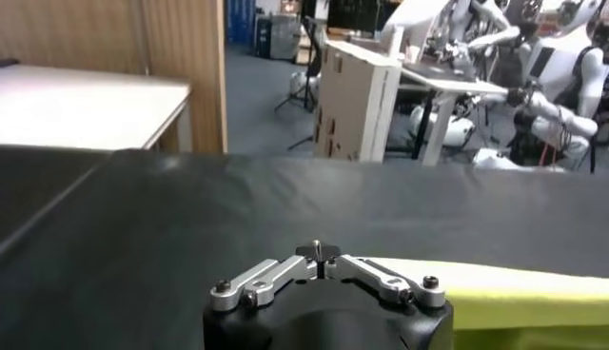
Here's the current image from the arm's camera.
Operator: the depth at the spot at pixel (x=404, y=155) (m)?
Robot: It's 2.69 meters away.
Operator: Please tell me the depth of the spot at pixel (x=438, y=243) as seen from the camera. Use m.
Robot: The spot at pixel (x=438, y=243) sits about 0.42 meters away.
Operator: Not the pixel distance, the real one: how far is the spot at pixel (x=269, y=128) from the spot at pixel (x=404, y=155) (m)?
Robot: It comes to 1.25 meters.
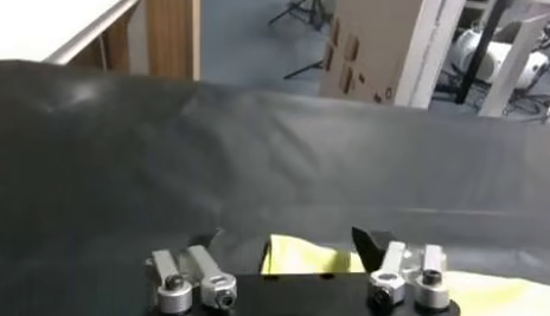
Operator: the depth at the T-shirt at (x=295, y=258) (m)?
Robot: It's 0.24 meters away.
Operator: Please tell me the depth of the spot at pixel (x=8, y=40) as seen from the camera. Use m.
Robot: The spot at pixel (x=8, y=40) sits about 0.44 meters away.
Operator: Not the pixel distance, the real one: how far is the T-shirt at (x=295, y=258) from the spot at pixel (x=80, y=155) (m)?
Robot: It comes to 0.17 meters.
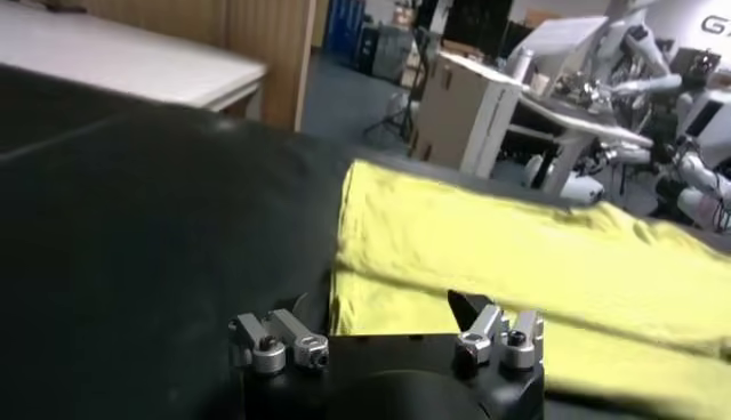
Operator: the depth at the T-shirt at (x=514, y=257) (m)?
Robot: It's 0.40 meters away.
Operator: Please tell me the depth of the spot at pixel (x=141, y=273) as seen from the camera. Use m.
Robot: The spot at pixel (x=141, y=273) sits about 0.26 meters away.
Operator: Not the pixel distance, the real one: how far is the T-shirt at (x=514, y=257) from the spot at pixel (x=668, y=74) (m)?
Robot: It comes to 2.74 meters.
